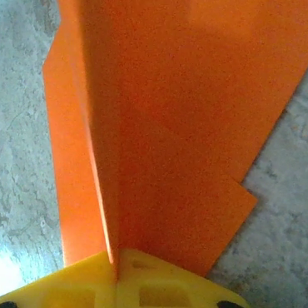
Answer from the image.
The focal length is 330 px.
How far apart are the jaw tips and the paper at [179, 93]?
Measured from the fingertips, the paper at [179, 93] is 52 mm away.
